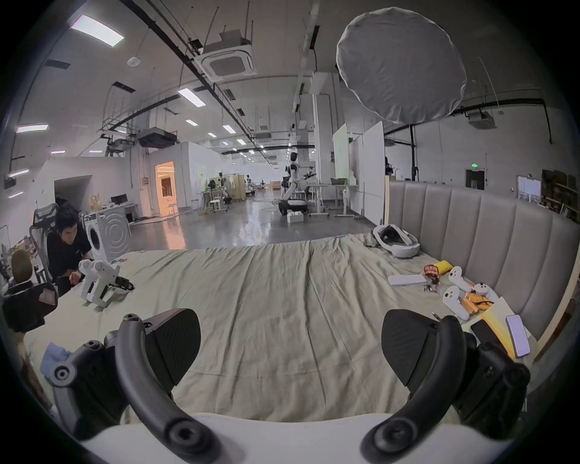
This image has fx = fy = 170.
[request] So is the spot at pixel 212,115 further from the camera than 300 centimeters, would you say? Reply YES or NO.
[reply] YES
